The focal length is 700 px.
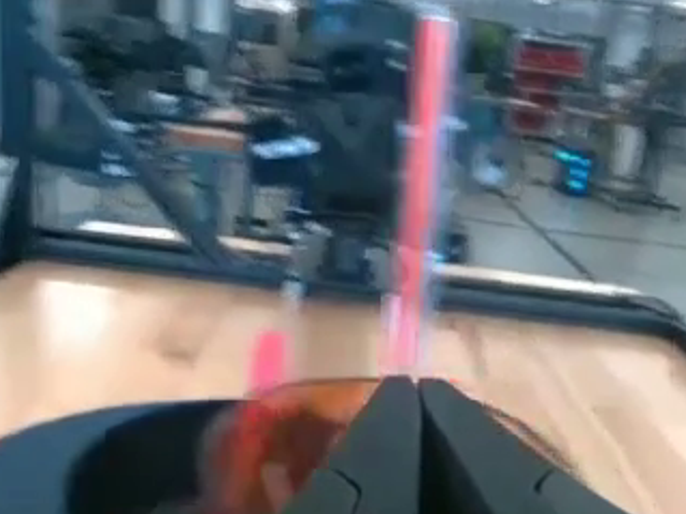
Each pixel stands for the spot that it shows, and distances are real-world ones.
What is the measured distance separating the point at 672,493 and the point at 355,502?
1.514ft

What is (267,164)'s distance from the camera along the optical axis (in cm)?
59.8

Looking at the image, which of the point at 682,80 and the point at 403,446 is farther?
the point at 682,80

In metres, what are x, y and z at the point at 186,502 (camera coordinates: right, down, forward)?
(-0.084, 0.131, 0.362)

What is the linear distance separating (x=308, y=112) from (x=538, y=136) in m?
4.049

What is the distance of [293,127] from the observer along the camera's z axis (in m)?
0.596

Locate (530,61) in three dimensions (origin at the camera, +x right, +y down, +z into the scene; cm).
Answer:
(113.7, -118.5, 428.0)

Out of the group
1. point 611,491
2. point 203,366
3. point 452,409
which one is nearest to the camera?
point 452,409

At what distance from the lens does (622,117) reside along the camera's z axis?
432.2cm

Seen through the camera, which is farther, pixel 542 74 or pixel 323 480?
pixel 542 74

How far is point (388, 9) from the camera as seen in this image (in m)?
0.610

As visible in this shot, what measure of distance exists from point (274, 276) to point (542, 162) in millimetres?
3946

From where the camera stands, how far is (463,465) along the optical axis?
73 millimetres

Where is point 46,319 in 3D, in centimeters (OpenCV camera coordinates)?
(-26.4, 5.6, 61.1)

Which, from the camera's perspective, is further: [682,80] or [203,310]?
[682,80]

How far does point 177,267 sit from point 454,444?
72.0 cm

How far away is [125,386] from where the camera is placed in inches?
20.02

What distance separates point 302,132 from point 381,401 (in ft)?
1.705

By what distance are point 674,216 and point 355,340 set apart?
4.364 meters

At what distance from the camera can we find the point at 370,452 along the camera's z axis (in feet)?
0.248

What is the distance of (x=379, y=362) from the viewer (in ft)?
1.981

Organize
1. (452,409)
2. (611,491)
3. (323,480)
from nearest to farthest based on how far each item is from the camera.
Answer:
(323,480)
(452,409)
(611,491)

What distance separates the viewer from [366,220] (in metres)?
0.740
